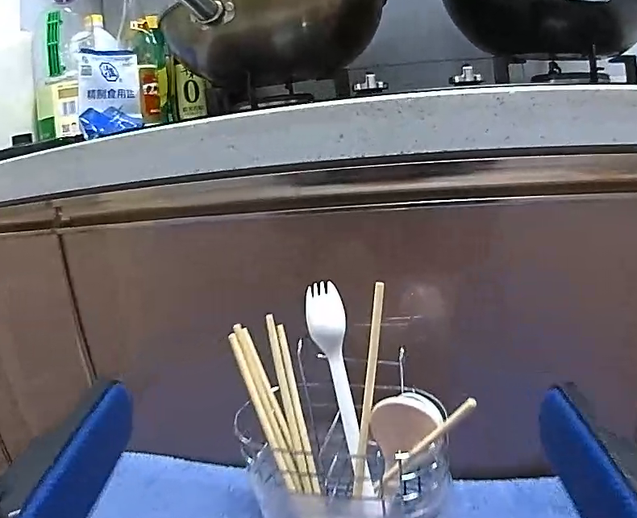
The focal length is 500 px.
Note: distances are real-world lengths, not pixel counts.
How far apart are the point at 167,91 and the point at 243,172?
53.5 cm

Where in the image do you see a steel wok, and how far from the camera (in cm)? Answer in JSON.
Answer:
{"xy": [285, 22], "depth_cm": 55.0}

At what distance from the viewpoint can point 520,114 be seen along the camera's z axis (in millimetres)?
325

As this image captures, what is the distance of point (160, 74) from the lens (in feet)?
2.64

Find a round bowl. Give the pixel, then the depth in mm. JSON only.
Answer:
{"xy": [400, 426], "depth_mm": 301}

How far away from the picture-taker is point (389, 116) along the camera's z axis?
348 millimetres

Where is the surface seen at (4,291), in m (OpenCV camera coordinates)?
(-0.379, 0.042, 0.514)

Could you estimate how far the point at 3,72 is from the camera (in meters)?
0.61

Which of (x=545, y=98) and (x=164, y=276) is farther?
(x=164, y=276)

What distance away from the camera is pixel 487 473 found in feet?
1.39

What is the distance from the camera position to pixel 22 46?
0.65m

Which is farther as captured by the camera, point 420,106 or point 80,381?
point 80,381

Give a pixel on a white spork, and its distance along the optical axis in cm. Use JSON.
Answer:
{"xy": [335, 361], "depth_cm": 33.2}

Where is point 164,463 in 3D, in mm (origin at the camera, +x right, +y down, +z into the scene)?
(-170, 224, 495)

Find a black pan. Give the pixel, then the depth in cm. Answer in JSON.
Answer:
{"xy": [551, 2], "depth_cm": 47.0}

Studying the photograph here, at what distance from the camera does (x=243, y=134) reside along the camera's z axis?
37.9 centimetres

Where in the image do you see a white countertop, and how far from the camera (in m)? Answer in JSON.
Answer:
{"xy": [405, 127], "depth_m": 0.348}

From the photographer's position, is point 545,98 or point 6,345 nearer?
point 545,98

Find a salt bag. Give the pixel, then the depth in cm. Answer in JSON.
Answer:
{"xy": [110, 89], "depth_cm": 69.4}

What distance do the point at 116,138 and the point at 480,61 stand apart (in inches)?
27.01

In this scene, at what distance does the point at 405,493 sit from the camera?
0.30m

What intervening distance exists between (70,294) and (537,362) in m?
0.46

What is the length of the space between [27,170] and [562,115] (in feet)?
1.62
